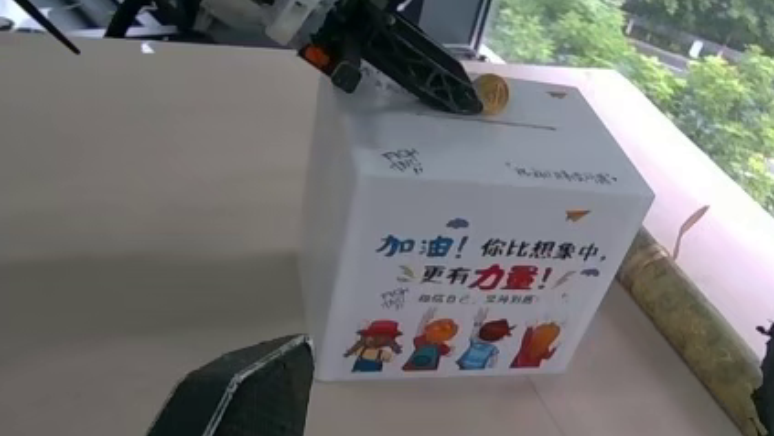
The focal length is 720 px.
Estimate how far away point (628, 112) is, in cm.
87.7
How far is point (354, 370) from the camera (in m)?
0.463
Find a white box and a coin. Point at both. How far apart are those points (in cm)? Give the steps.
White box: pixel (467, 240), depth ≈ 42.4 cm
Coin: pixel (491, 88), depth ≈ 45.3 cm
Difference across the image ≈ 9.9 cm
Depth difference = 45.3 - 42.4 = 2.9 cm
Distance = √(difference across the image² + depth difference²) = √(9.9² + 2.9²) = 10.3 cm
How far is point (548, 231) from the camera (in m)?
0.435
